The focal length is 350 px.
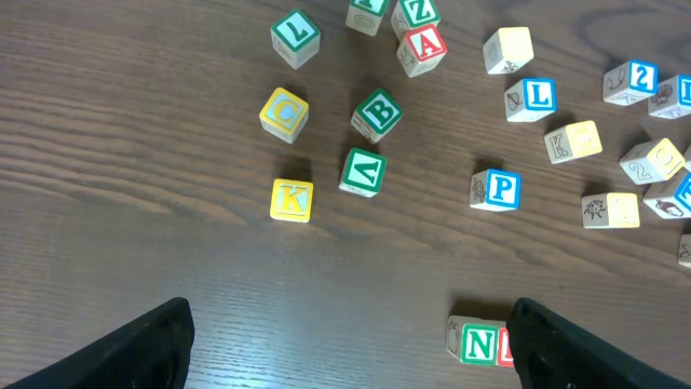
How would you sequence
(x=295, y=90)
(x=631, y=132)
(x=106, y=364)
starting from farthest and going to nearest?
(x=631, y=132) > (x=295, y=90) > (x=106, y=364)

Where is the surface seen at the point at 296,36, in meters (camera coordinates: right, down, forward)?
(-0.042, -0.130, 0.286)

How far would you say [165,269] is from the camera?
0.279 metres

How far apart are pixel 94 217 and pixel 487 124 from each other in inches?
13.72

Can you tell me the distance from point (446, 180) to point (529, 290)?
12.4 centimetres

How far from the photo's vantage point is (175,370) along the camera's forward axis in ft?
0.283

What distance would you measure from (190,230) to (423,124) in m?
0.222

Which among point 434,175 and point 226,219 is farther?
point 434,175

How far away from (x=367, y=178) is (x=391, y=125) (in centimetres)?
4.8

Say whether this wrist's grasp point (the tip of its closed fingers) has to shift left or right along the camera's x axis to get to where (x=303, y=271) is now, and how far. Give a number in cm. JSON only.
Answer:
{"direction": "left", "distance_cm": 3.6}

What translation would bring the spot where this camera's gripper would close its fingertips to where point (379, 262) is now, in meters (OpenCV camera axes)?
(0.028, 0.024, 0.207)

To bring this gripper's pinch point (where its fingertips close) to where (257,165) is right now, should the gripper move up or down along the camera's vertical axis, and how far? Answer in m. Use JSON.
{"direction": "up", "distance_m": 0.058}

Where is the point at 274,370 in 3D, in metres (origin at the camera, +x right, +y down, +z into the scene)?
(-0.059, 0.141, 0.281)

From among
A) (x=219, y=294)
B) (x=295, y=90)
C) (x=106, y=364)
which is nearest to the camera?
(x=106, y=364)

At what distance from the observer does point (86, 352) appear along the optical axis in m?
0.064

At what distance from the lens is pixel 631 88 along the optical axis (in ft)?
1.056

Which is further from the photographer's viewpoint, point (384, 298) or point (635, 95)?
point (635, 95)

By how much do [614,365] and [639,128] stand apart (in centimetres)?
39.6

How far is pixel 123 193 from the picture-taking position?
0.924 feet

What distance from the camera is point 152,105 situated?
0.293m

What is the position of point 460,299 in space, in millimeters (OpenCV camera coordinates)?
(99, 92, 307)

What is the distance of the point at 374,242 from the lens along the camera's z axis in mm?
303

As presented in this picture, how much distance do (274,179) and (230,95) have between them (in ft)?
0.273

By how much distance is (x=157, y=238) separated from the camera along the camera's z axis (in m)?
0.281

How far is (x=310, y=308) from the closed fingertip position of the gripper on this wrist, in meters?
0.206

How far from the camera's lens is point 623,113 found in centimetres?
35.2

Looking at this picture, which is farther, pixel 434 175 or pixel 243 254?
pixel 434 175
